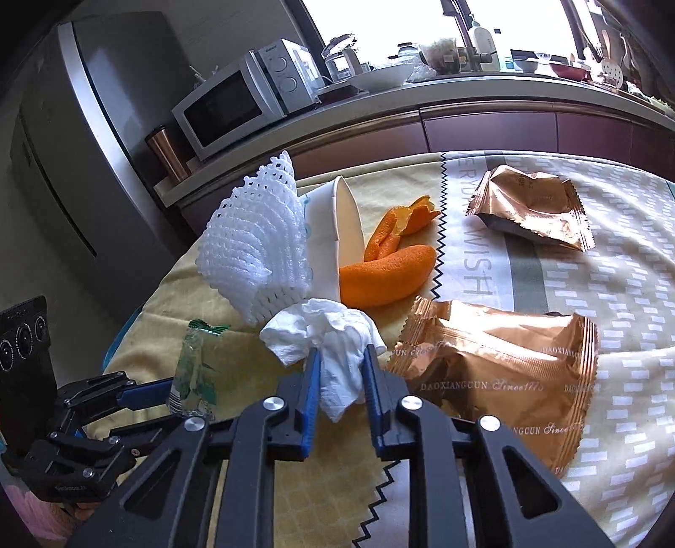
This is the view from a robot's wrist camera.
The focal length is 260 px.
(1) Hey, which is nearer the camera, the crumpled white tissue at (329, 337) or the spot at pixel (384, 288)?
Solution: the crumpled white tissue at (329, 337)
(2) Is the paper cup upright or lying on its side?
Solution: Lying on its side.
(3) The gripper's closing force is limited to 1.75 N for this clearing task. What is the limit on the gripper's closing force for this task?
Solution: 1.75 N.
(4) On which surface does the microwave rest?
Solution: On the kitchen counter.
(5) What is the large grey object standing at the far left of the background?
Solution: It is a refrigerator.
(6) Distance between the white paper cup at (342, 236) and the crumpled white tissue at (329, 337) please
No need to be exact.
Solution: ~7 centimetres
